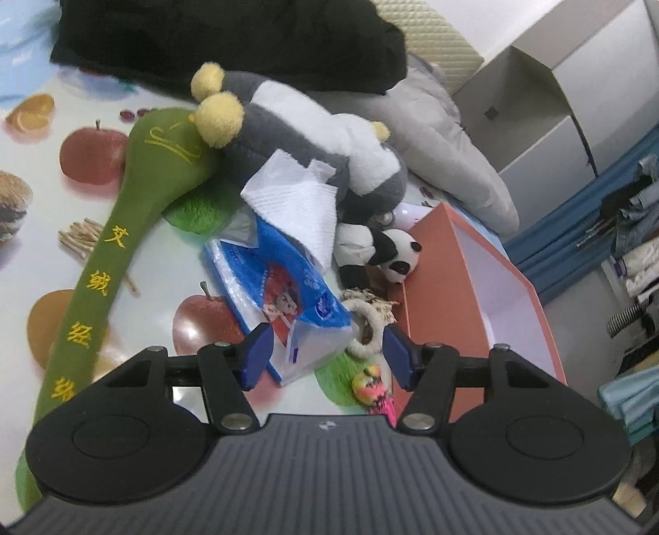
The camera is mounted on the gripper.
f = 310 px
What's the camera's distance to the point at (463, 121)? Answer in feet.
It's about 6.2 feet away.
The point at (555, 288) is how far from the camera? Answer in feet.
Looks like 6.2 feet.
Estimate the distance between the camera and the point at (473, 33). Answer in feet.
4.7 feet from the camera.
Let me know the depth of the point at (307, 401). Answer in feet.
I'd say 0.8 feet.
